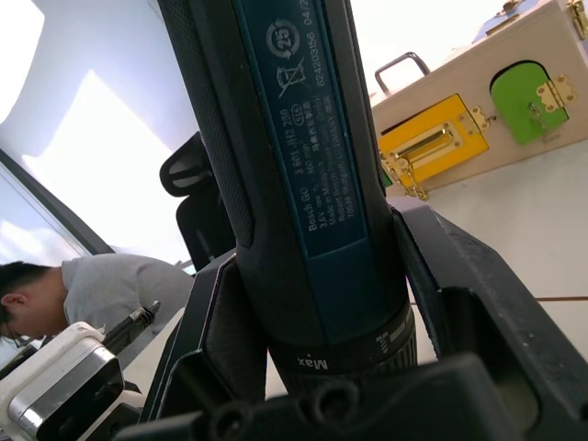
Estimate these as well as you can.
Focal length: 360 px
Estimate the distance from the camera to the person located at (73, 293). No need to be exact.
=> 0.94 metres.
what is distance of the spot at pixel (417, 149) to the camera
No need to be exact.
=> 0.41 metres.
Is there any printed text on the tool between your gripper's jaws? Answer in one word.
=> Yes
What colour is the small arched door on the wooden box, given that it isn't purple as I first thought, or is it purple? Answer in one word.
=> Green
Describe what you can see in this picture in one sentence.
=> A black and blue Bosch tool is held upright between dark gripper jaws, with a wooden box that has colourful latched doors on a white surface behind it and a person leaning over at the left.
The spot at pixel (307, 257) and the spot at pixel (118, 392): which of them is farther from the lens?
=> The spot at pixel (118, 392).
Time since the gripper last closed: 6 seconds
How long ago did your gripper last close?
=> Your gripper last closed 6 seconds ago.
How much farther from the viewer is the spot at pixel (571, 146) than the spot at pixel (261, 273)? No need to be exact.
=> 0.30 metres.
